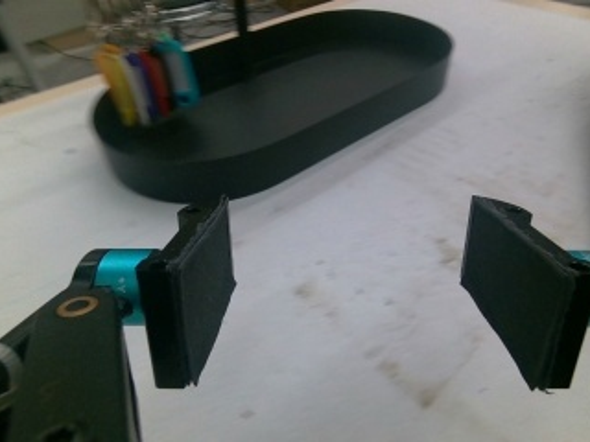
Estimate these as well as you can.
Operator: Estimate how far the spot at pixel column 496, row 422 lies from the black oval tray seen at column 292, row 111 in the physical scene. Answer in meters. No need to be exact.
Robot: about 0.24 m
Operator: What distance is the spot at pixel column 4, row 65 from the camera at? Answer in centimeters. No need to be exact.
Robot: about 206 cm
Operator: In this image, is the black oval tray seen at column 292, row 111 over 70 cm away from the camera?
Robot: no
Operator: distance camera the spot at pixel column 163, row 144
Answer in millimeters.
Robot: about 284 mm
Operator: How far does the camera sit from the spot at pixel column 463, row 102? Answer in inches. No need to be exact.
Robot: about 12 in
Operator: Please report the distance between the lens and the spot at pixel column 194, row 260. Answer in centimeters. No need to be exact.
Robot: about 8 cm
